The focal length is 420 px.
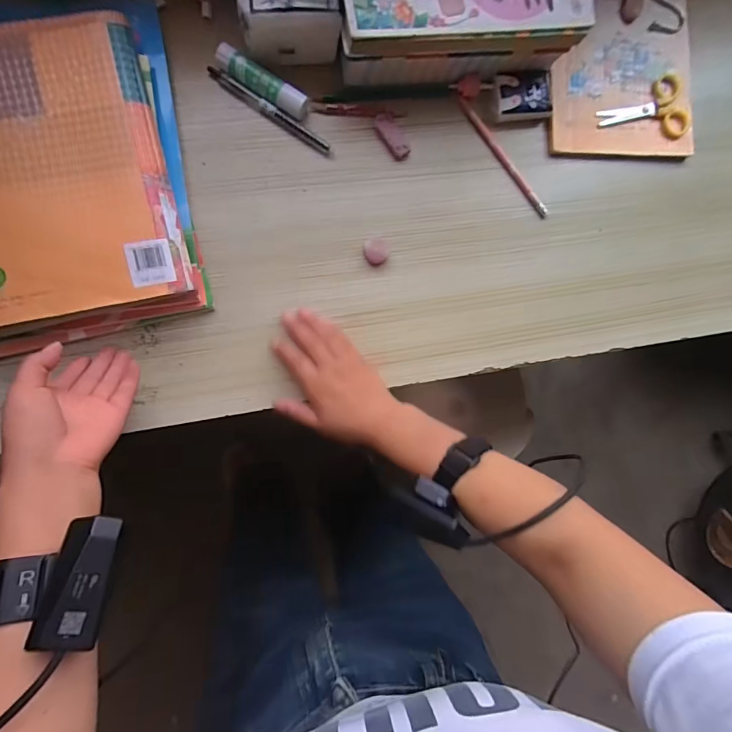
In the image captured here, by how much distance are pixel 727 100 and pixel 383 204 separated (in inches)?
19.19

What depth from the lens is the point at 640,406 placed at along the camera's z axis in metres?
1.241

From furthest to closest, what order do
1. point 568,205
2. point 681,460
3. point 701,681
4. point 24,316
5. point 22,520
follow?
point 681,460 > point 568,205 > point 24,316 > point 22,520 > point 701,681

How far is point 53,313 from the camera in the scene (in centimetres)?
38.3

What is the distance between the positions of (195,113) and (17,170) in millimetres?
170

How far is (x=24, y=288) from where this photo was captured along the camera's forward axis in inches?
15.01

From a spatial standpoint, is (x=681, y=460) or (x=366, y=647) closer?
(x=366, y=647)

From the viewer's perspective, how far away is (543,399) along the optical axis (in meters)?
1.303

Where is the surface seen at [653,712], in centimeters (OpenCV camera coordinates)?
(14.0, 16.9, 20.6)

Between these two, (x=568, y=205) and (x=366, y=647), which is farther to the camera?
(x=568, y=205)

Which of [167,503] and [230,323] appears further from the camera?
[167,503]

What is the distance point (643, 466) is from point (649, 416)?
177mm

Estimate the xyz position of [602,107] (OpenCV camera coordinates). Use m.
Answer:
(0.277, -0.302, 0.495)

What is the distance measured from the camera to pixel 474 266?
20.28 inches

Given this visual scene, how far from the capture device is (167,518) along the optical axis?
0.540 m

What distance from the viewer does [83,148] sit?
386 mm

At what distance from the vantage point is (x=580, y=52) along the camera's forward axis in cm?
48.3

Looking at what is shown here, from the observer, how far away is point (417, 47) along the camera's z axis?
40.4 cm

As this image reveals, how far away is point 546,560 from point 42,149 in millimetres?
543

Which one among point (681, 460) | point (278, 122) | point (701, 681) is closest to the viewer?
point (701, 681)

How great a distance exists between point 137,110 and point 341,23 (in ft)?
0.680

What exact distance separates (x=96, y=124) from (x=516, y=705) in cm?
53.8

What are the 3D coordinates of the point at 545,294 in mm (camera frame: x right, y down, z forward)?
(221, -88, 521)
